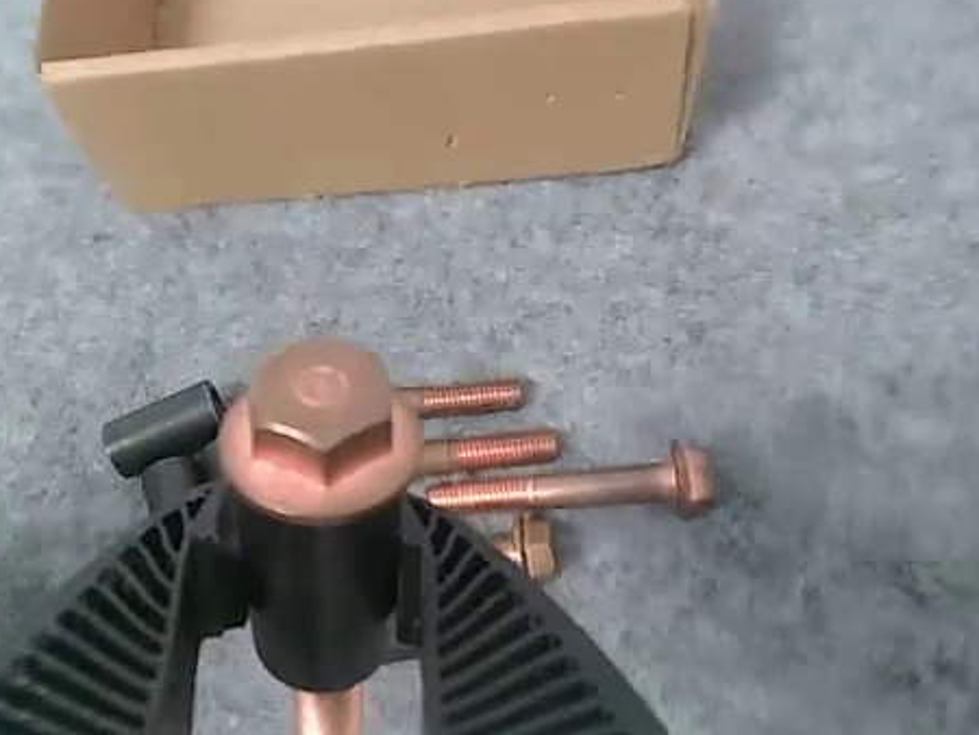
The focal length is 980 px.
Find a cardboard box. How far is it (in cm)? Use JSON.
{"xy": [294, 14], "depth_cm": 37.2}
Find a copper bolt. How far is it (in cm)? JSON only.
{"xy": [682, 481], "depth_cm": 24.8}
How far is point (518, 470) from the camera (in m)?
0.27
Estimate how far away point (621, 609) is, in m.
0.25
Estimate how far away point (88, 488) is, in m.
0.30
